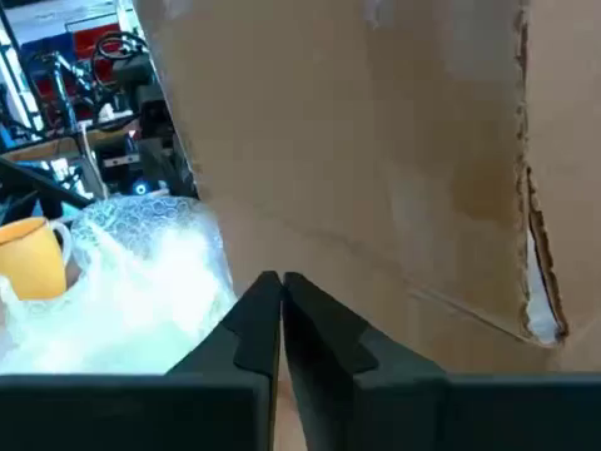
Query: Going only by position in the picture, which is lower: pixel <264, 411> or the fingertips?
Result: pixel <264, 411>
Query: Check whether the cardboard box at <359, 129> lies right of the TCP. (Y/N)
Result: Y
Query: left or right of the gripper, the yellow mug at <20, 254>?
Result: left
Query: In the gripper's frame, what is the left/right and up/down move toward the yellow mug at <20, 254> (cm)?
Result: 26.8 left, then 13.0 down
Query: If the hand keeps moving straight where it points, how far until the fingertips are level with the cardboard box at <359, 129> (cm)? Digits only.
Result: 1.5
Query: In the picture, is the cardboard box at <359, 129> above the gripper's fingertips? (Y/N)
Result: Y
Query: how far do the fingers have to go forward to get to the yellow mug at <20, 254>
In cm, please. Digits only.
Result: 30.9
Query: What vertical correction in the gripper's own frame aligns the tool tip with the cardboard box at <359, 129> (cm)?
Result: 4.2 up
